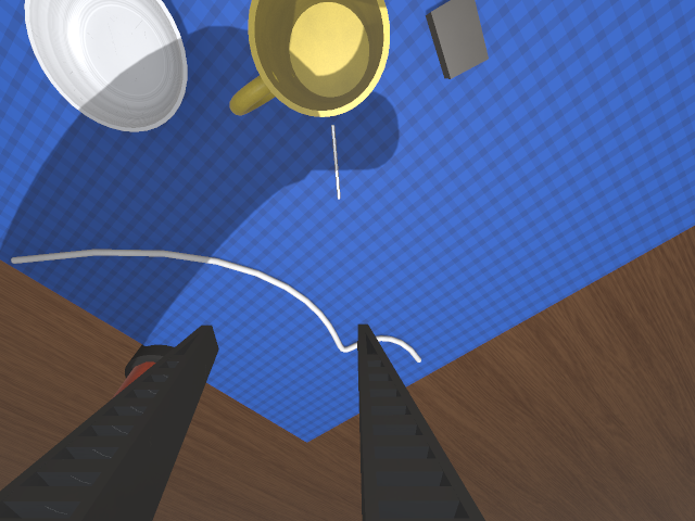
The z-distance from the camera to the mug @ (x=315, y=54) is 0.249 metres.
From the spot at (x=651, y=9) to the mug @ (x=315, y=54) it is 0.251 metres.
Looking through the camera, the bowl @ (x=111, y=58) is about 0.249 metres away.
As far as I can tell, the block @ (x=457, y=37) is 0.232 metres from the camera.
In the real scene, the block @ (x=457, y=37) and the bowl @ (x=111, y=58) are separated by 0.262 metres, point to point.
The real-world distance between the spot at (x=527, y=379) and the spot at (x=352, y=265) is approximately 1.696 metres.
